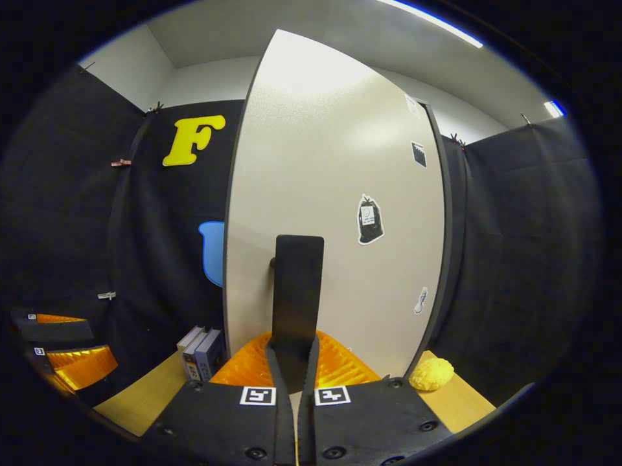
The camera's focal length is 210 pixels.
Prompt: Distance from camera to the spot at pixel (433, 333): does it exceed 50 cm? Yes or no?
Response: yes

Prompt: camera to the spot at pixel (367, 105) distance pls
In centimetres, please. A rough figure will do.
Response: about 23 cm

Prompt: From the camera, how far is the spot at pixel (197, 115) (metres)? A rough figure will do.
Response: about 0.78 m

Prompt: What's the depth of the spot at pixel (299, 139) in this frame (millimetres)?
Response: about 177 mm

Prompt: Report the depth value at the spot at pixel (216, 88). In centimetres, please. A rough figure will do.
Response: about 81 cm

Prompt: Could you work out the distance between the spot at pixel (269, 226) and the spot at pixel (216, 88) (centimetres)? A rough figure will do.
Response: about 123 cm

